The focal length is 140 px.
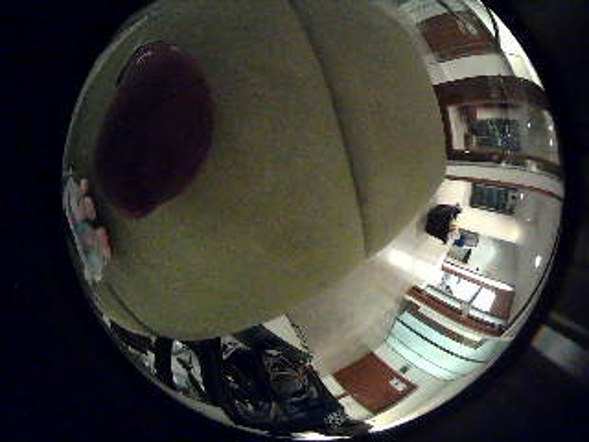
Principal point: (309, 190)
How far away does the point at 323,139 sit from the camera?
0.171m

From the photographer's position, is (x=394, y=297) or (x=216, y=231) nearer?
(x=216, y=231)

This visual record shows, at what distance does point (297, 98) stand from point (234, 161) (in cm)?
10.4

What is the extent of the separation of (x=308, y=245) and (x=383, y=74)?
0.356 m

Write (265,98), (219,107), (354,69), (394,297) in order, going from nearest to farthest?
(219,107), (265,98), (354,69), (394,297)

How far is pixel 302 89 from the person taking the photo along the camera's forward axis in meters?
0.151

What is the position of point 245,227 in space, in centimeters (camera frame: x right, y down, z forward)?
(-7.5, 4.3, 14.1)

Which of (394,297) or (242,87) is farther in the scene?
(394,297)

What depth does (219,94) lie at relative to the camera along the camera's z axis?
110mm

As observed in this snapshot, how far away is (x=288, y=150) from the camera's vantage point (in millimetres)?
153

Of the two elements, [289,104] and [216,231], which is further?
[289,104]

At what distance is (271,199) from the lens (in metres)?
0.151

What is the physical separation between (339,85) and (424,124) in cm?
31.4

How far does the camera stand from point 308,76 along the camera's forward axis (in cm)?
15.1

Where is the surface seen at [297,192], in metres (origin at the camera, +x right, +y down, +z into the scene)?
(-0.019, 0.005, 0.164)

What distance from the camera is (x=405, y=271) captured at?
1.421m

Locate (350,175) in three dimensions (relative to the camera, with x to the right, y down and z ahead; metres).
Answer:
(0.055, -0.019, 0.199)

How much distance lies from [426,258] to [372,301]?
1360 millimetres

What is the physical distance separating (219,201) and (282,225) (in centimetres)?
7.5

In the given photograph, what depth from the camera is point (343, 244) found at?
0.691ft

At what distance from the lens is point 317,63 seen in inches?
6.06

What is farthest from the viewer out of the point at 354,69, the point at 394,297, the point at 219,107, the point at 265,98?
the point at 394,297

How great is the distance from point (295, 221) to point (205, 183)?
0.111 metres
